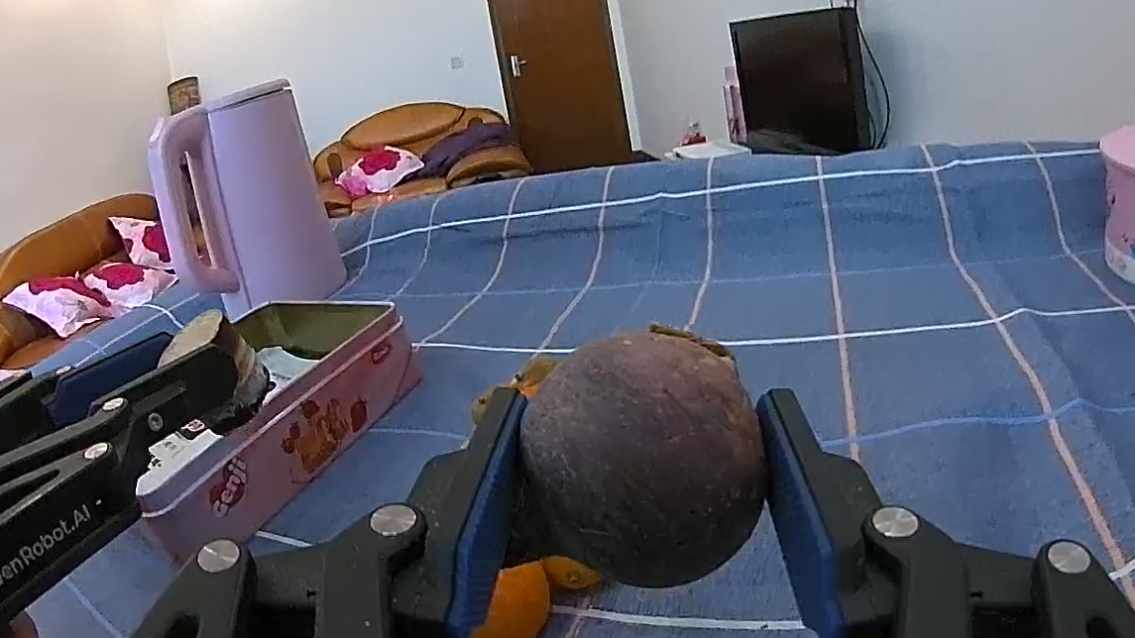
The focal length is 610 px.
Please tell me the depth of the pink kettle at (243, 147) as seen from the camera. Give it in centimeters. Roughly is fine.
Maybe 46 centimeters.
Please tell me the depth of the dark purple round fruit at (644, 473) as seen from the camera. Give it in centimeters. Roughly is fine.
Maybe 9 centimeters.
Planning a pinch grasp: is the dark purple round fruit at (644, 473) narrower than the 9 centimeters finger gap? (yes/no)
yes
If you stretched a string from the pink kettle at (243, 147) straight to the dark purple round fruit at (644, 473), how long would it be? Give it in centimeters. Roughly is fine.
About 52 centimeters, straight-line.
